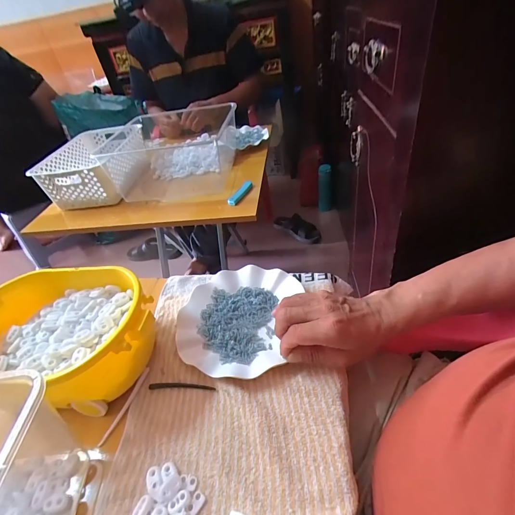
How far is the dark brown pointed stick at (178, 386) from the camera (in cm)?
37.6
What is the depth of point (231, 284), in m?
0.424
